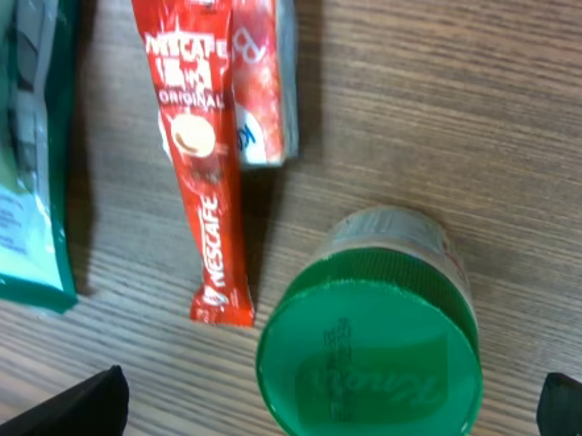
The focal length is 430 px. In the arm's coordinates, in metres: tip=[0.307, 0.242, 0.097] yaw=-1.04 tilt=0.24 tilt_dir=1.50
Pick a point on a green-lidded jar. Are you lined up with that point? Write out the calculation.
Green-lidded jar: at (370, 381)
Going straight down, the gripper lands at: (350, 337)
Offset right in the picture ≈ 0.006 m
Offset up in the picture ≈ -0.014 m
Picture right, in the arm's axes = (cos(yaw), sin(yaw)) = (cos(-1.04), sin(-1.04)) = (0.506, -0.862)
Picture up, in the arm's axes = (-sin(yaw), cos(yaw)) = (0.862, 0.506)
Move = offset right × picture right + offset up × picture up = 0.006 × (0.506, -0.862) + (-0.014) × (0.862, 0.506) = (-0.009, -0.012) m
New position = tip + move = (0.307, 0.242) + (-0.009, -0.012) = (0.298, 0.230) m
Length of the move = √((-0.009)² + (-0.012)²) = 0.015 m
Lined up (within 0.02 m)? 0.015 < 0.02, so yes
